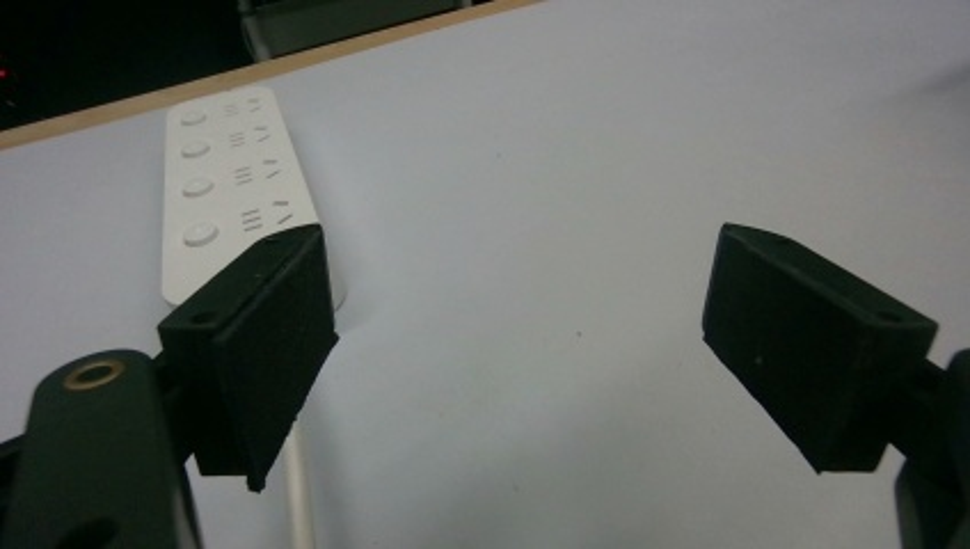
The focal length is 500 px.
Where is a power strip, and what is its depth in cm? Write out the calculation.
Location: (236, 195)
Edge pixels: (166, 208), (295, 162)
Size in pixels = √((295 − 166)² + (208 − 162)²) = 137 px
Physical size ≈ 6.6 cm
Distance = focal length × physical size / size in pixels = 500 × 6.6 / 137 = 24.1 cm
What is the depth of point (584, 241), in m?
0.257
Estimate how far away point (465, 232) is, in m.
0.268
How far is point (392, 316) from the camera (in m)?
0.227
